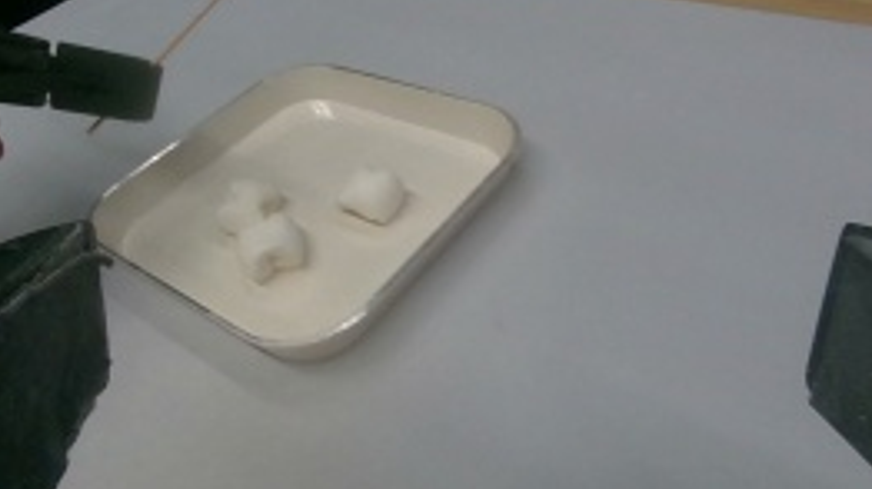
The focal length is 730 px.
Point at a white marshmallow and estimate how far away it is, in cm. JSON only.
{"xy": [374, 194], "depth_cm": 29.4}
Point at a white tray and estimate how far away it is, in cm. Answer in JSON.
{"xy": [327, 118], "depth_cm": 36.8}
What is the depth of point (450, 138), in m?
0.334
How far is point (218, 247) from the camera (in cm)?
30.7
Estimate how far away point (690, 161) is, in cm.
29.5
